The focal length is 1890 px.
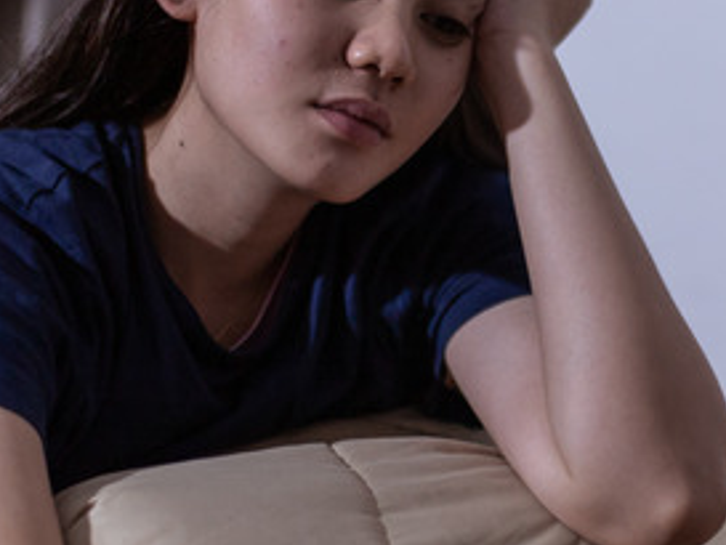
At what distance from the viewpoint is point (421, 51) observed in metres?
1.22

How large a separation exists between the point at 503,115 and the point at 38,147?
1.02 ft

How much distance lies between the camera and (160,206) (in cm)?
128

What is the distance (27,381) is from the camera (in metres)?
1.03

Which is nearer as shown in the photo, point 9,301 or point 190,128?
point 9,301

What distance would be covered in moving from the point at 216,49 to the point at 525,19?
8.7 inches

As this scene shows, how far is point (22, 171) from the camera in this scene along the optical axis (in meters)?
1.20

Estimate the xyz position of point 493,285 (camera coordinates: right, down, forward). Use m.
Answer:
(0.09, 0.01, 1.30)

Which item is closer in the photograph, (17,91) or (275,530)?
(275,530)

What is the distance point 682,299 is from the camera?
3146 mm

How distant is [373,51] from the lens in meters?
1.17

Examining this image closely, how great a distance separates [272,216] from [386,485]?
0.94 ft

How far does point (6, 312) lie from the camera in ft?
3.54

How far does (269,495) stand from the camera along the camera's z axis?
100cm

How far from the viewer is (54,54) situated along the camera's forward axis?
1.32 meters

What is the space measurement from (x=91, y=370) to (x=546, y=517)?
30 centimetres

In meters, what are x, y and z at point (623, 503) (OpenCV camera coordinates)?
(0.15, 0.13, 1.08)

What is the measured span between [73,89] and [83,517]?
1.42 ft

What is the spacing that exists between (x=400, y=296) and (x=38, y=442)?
1.28 feet

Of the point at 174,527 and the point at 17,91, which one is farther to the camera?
the point at 17,91

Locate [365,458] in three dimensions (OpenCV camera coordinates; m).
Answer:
(0.00, 0.11, 1.08)
